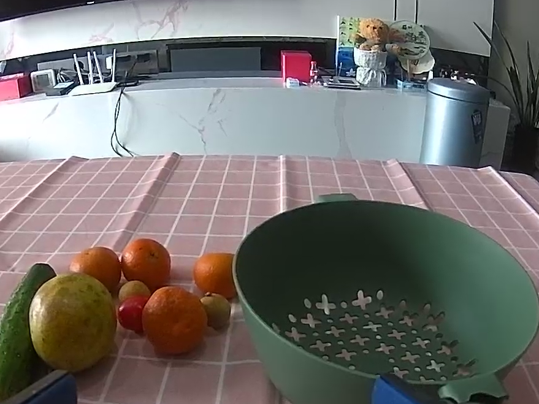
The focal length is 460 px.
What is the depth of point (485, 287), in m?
0.294
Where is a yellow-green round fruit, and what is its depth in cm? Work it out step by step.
Position in the image: (71, 314)
Edges: (64, 275), (80, 371)
Span in pixels = sqrt((80 - 64)**2 + (371 - 275)**2) = 97 px
True span ~ 6.5 cm
Distance from the camera = focal length * true span / span in pixels = 460 * 6.5 / 97 = 30.8 cm
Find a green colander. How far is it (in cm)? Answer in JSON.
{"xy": [350, 289], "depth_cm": 36.6}
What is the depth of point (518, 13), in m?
1.576
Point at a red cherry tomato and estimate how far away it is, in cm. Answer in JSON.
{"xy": [129, 312], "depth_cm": 33.9}
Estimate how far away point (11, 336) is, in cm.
29.2
